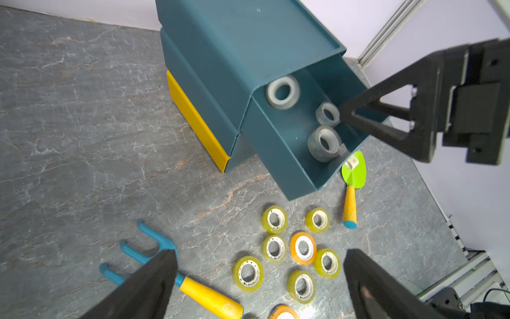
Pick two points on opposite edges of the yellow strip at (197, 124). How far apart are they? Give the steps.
True span ≈ 19.8 cm
Opposite edges: (168, 83), (226, 165)
Span in pixels = √((226 − 168)² + (165 − 83)²) = 100 px
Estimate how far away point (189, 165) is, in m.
0.35
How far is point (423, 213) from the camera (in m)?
0.49
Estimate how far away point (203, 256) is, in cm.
30.0
